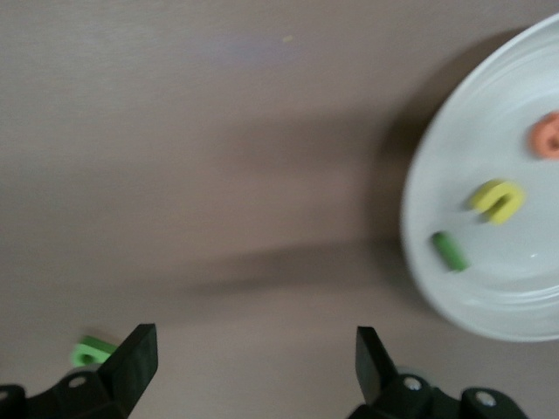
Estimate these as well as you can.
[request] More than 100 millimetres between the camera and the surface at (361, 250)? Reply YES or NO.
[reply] YES.
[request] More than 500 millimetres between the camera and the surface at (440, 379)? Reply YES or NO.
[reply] NO.
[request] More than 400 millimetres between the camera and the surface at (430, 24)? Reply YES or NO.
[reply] NO.
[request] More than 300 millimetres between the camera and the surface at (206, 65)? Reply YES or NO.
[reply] NO.
